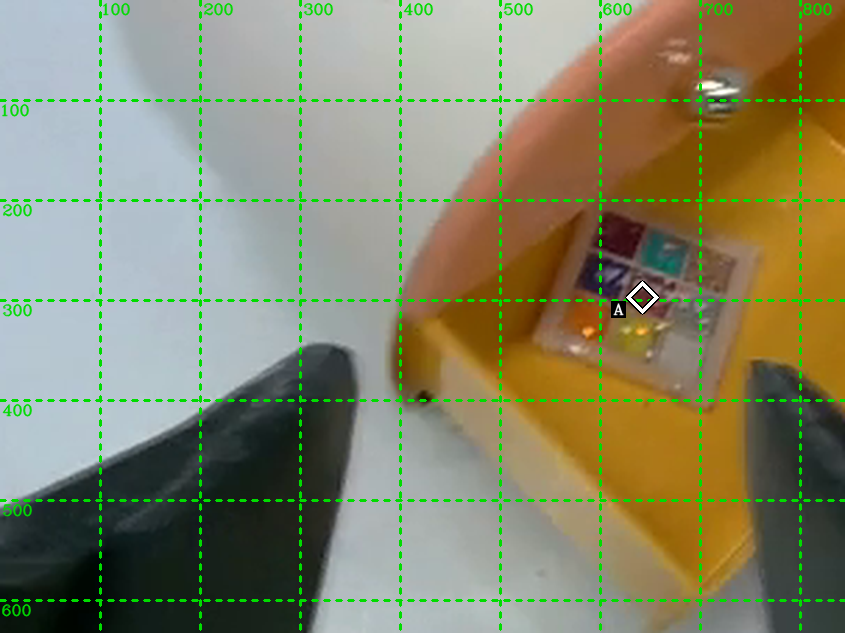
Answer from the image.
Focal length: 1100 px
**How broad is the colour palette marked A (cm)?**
7.1 centimetres.

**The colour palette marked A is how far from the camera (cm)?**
41.9 centimetres.

